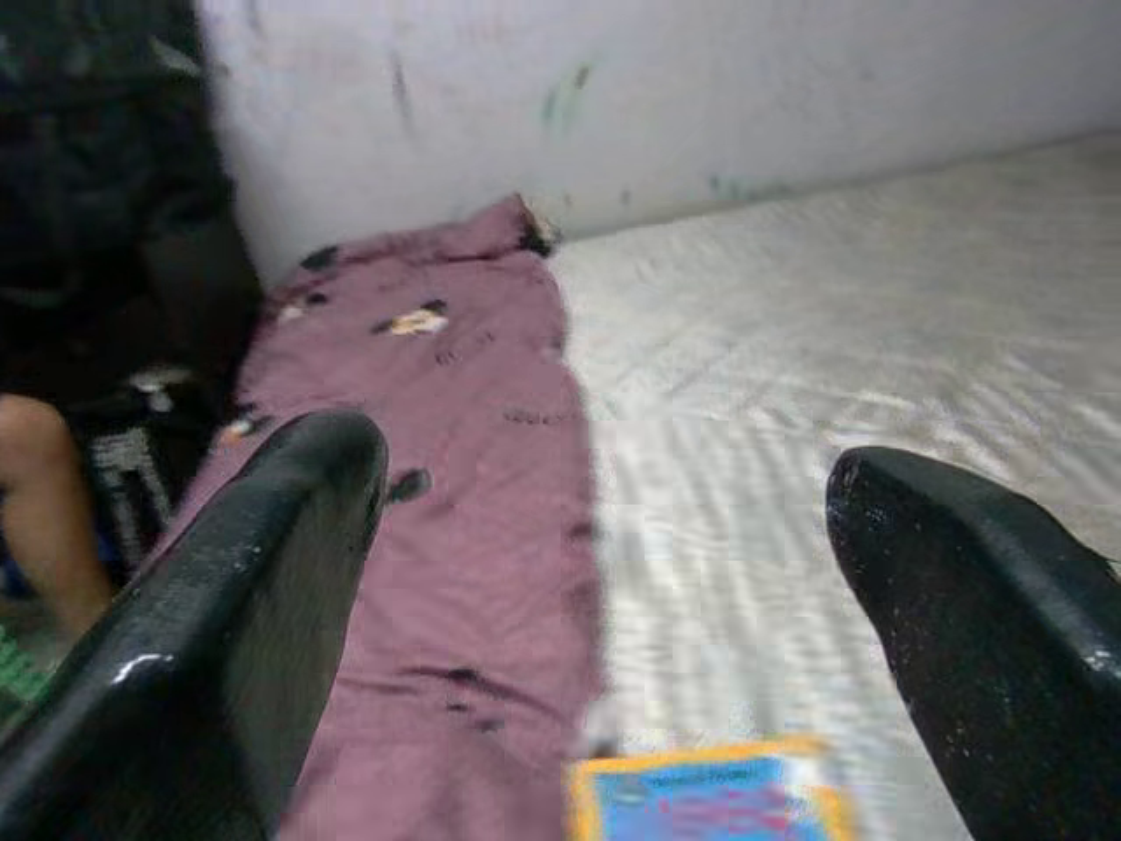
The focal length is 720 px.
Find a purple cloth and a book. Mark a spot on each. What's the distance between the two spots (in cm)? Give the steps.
Purple cloth: pixel (468, 675), depth ~ 53.0 cm
Book: pixel (764, 789), depth ~ 44.0 cm
Offset across the image ~ 19.8 cm
Depth offset = 53.0 - 44.0 = 9.0 cm
Distance = sqrt(offset across the image**2 + depth offset**2) = sqrt(19.8**2 + 9.0**2) = 21.7 cm
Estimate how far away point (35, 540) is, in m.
1.035
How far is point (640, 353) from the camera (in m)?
0.994
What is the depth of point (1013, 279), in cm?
97.9
